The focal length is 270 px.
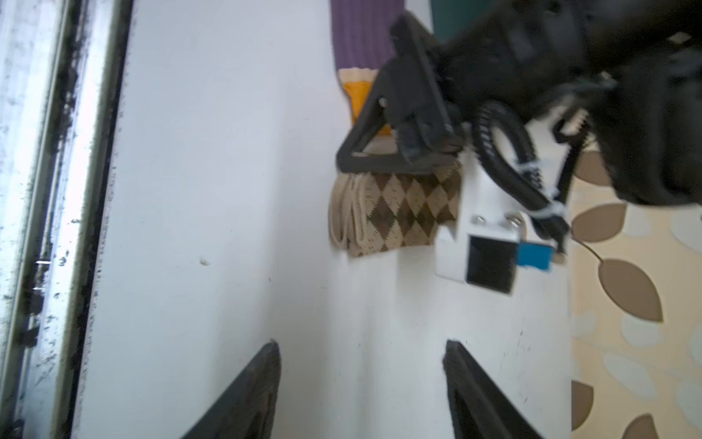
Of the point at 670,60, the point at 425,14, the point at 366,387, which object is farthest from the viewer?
the point at 425,14

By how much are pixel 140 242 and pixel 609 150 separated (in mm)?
259

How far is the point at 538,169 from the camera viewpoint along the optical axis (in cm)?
12.9

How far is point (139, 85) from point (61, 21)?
3.7cm

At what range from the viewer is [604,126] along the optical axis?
12.8 cm

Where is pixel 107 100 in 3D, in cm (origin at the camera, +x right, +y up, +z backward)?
(-13.3, 6.1, -14.8)

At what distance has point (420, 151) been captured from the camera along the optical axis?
13.6cm

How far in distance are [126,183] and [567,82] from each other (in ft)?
0.768

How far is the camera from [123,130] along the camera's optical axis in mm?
152

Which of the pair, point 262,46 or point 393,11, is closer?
point 262,46

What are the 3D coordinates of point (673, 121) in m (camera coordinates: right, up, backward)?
(0.137, 0.039, -0.105)

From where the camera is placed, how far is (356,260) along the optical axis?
0.235 metres

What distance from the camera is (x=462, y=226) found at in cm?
15.3

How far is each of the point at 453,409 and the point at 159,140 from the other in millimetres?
193

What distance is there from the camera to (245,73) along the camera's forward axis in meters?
0.184

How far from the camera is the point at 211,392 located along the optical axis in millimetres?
177

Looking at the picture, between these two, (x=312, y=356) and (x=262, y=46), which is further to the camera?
(x=312, y=356)

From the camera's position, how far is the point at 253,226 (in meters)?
0.189

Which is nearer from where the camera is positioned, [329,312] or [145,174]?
[145,174]

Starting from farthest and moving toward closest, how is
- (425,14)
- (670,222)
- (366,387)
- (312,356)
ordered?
(670,222)
(425,14)
(366,387)
(312,356)

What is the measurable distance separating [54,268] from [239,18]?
0.173 m

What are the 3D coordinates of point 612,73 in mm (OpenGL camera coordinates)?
(123, 64, -116)

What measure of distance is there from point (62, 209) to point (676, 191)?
297 mm
